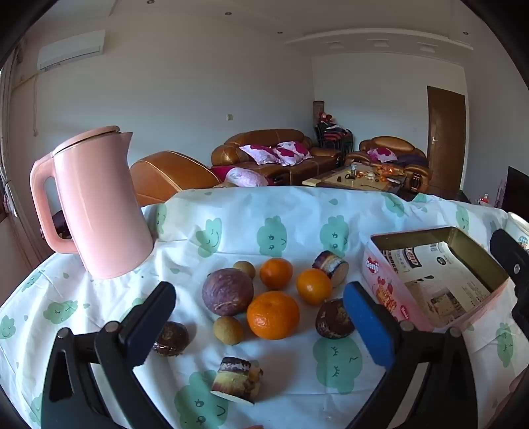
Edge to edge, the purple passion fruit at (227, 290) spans 0.048 m.
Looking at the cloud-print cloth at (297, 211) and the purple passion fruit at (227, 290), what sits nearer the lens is the purple passion fruit.
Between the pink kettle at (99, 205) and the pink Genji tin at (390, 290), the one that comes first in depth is the pink Genji tin.
